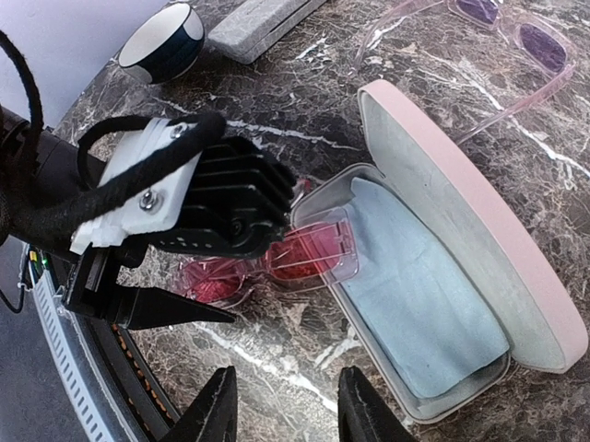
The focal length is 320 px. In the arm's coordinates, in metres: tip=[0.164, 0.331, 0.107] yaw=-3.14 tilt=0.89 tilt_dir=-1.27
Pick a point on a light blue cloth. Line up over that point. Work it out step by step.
Light blue cloth: at (417, 301)
Spot straight below the gripper: (342, 363)
Offset right in the picture ≈ 0.048 m
Offset up in the picture ≈ 0.034 m
Picture right, in the arm's axes = (cos(yaw), sin(yaw)) = (cos(-3.14), sin(-3.14)) = (-1.000, -0.002)
Picture up, in the arm's axes = (-sin(yaw), cos(yaw)) = (0.002, -1.000)
Move = offset right * picture right + offset up * picture up = 0.048 * (-1.000, -0.002) + 0.034 * (0.002, -1.000) = (-0.048, -0.034) m
Target = tip + move = (0.164, 0.331) + (-0.048, -0.034) = (0.116, 0.297) m
Length of the move = sqrt((-0.048)^2 + (-0.034)^2) = 0.059 m
Lined up before the move (within 0.02 m)? 0.059 >= 0.02, so no
